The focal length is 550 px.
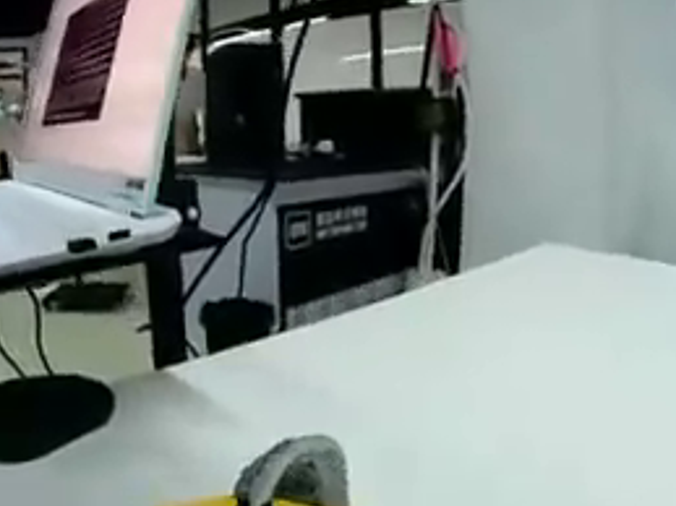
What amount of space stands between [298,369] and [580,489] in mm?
233

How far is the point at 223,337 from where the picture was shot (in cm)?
191.4

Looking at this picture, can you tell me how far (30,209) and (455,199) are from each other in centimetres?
247.1

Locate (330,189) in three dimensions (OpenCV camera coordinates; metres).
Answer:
(-0.029, -0.256, 2.211)

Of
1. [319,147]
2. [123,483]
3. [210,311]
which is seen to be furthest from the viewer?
[319,147]

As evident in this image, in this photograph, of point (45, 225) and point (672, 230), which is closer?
point (45, 225)

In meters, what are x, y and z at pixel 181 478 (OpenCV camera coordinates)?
(-0.081, 0.123, 0.272)

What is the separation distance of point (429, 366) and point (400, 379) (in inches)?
1.35

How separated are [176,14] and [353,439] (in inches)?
10.96

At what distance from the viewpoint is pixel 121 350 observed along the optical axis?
7.492 ft

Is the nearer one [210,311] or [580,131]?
[210,311]

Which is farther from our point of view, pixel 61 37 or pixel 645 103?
pixel 645 103

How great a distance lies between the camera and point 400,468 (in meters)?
0.293

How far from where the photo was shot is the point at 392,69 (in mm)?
3633

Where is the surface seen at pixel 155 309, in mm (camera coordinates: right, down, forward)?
(-171, 54, 498)

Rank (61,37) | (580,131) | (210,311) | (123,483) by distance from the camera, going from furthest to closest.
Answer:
(580,131)
(210,311)
(61,37)
(123,483)

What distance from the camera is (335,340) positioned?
486mm

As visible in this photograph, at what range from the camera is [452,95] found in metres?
2.463

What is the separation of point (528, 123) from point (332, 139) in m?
1.147

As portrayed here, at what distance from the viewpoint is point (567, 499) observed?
0.258m

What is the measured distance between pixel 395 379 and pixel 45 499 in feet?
0.853

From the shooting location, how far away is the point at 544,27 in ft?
7.380

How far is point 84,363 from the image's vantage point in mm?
2116
